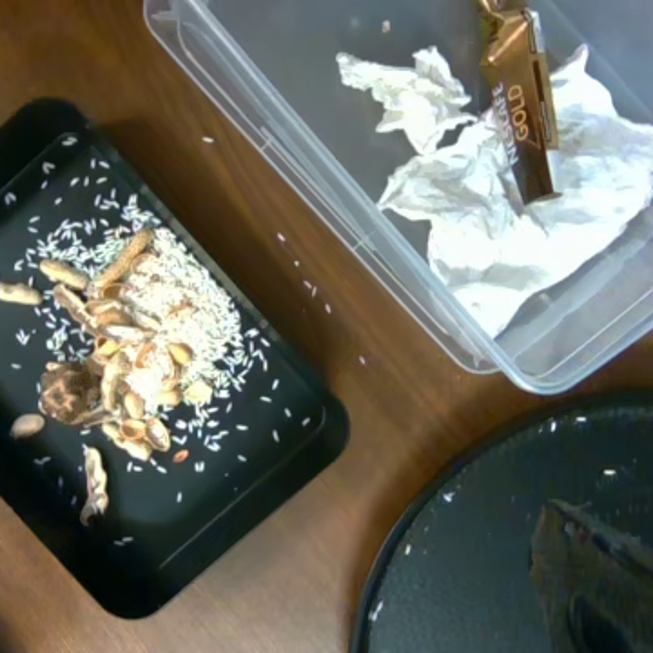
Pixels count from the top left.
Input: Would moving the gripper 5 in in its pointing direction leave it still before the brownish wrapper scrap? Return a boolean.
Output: true
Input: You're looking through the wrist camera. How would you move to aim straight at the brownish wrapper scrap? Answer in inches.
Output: 5.9 in right, 2.3 in up
